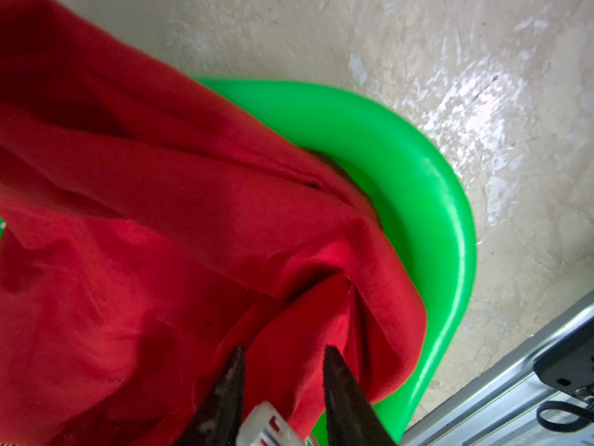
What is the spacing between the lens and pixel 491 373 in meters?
0.233

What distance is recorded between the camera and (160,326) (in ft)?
0.626

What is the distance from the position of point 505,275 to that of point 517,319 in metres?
0.042

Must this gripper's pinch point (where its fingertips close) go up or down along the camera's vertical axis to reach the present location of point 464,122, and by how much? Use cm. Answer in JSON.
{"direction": "up", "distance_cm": 10.5}

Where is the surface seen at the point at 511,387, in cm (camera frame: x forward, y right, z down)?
(23.7, 19.3, 13.8)

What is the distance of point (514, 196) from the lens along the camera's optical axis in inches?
6.55

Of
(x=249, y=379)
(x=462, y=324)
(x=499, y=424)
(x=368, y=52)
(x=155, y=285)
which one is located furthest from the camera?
(x=499, y=424)

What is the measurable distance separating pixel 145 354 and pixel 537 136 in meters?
0.300

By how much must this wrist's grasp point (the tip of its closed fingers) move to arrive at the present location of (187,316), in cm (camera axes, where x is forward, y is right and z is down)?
(9.3, -8.0, 1.7)

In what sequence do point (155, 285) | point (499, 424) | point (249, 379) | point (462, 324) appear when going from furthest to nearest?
point (499, 424) > point (462, 324) > point (155, 285) > point (249, 379)

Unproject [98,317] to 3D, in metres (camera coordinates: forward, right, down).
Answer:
(0.173, -0.143, 0.063)

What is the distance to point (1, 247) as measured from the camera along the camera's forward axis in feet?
0.494

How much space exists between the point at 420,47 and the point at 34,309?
0.922 ft

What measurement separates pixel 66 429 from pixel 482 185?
343 mm

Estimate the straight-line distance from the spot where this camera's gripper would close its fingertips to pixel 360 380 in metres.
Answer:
0.060

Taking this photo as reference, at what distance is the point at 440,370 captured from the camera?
23.8 cm

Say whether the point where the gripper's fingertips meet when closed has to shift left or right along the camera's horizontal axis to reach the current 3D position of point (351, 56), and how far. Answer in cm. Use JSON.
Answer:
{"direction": "right", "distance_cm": 3.5}

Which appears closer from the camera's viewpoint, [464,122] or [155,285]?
[464,122]

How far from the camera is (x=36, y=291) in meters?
0.157

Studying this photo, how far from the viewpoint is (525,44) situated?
0.134 meters

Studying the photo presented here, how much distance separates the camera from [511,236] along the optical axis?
177mm

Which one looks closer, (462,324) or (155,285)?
(155,285)

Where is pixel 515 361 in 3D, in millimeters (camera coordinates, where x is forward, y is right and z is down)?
(225, 188, 111)

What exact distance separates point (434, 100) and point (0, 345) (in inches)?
12.10

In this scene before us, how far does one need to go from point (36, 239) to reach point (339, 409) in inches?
7.93

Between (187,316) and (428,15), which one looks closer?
(428,15)

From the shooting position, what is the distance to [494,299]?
0.199 meters
